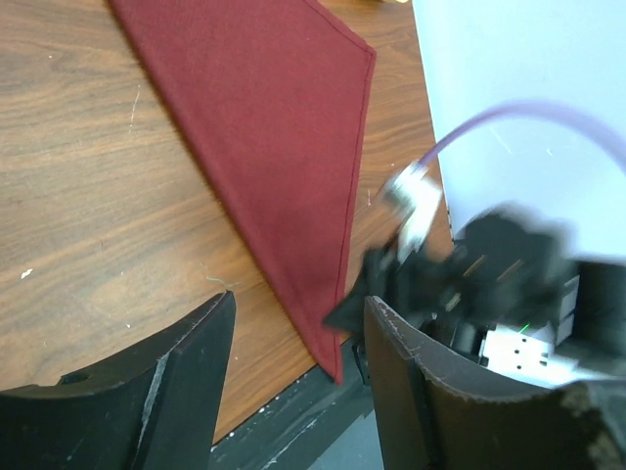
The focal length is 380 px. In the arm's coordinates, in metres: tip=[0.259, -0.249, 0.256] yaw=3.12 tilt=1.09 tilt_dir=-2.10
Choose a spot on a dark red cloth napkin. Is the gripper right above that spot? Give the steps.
Dark red cloth napkin: pixel (261, 82)
Spot straight below the gripper: (113, 274)
Gap right in the picture: about 0.145 m
Gap up in the picture: about 0.213 m
Picture right, in the arm's axes = (cos(yaw), sin(yaw)) = (cos(3.12), sin(3.12)) = (-1.000, 0.022)
Picture up, in the arm's axes = (-sin(yaw), cos(yaw)) = (-0.022, -1.000)
Move = gap right * picture right + gap up * picture up = 0.145 * (-1.000, 0.022) + 0.213 * (-0.022, -1.000) = (-0.150, -0.210) m
New position = tip + move = (0.259, -0.249) + (-0.150, -0.210) = (0.109, -0.459) m
Distance to move = sqrt((-0.150)^2 + (-0.210)^2) = 0.258 m
Lined up (within 0.02 m)? 0.258 >= 0.02, so no
